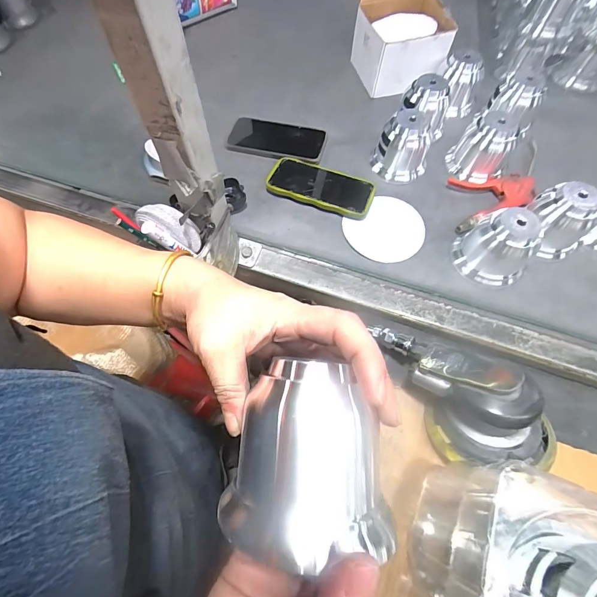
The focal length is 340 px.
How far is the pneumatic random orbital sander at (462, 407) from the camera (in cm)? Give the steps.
Edges: (369, 328), (550, 468)
Real span ~ 23.7 cm
Apparent span = sqrt((550 - 369)**2 + (468 - 328)**2) = 229 px
Distance from the camera = focal length * real span / apparent span = 340 * 23.7 / 229 = 35.2 cm
